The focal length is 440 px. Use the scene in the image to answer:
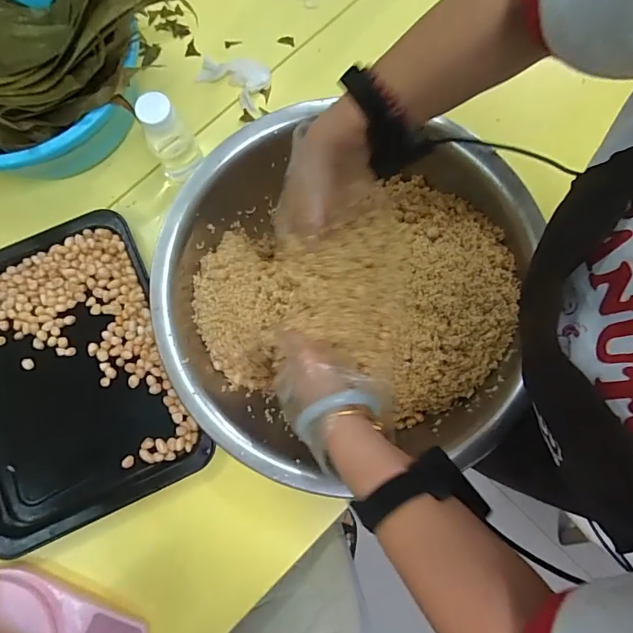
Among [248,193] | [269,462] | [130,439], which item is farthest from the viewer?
[130,439]

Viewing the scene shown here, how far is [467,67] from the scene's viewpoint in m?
0.359

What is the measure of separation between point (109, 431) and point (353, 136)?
0.497 m

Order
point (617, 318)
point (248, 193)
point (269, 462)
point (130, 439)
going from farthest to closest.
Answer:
1. point (130, 439)
2. point (248, 193)
3. point (269, 462)
4. point (617, 318)

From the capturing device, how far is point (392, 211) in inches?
19.50

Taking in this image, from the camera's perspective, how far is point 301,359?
0.398 meters

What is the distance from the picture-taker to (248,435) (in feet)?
1.447

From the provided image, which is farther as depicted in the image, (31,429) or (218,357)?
(31,429)

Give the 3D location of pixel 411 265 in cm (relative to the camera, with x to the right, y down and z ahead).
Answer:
(9.9, -5.3, 45.8)

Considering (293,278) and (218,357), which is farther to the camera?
(218,357)

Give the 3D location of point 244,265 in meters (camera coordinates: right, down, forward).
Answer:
(-0.080, -0.056, 0.491)

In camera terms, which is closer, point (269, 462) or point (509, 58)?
point (509, 58)

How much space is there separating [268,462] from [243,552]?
216 millimetres

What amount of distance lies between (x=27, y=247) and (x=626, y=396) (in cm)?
64.4

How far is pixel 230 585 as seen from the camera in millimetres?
543

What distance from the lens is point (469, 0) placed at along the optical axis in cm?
33.9

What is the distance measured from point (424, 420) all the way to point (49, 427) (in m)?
0.478

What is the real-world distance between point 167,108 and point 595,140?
589mm

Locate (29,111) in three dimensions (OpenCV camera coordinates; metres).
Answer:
(-0.331, -0.236, 0.511)

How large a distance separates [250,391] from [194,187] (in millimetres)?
237

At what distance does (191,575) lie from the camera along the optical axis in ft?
1.797

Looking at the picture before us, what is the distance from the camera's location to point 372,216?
46.4cm

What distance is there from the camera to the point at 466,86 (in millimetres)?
373
